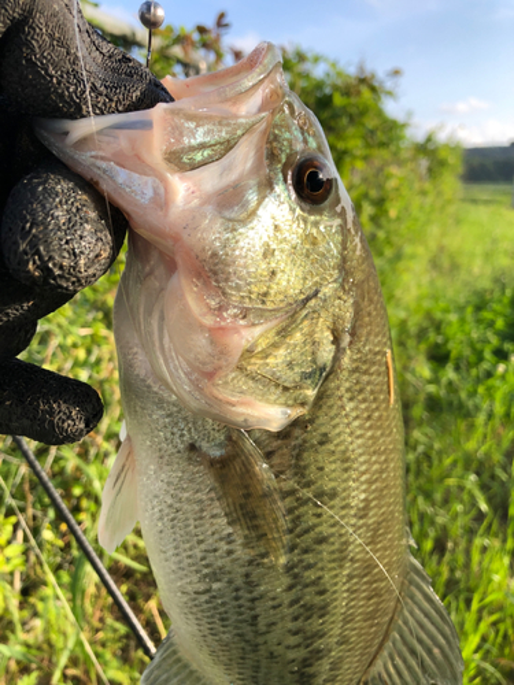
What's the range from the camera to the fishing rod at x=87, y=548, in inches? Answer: I'd say 14.9 inches.
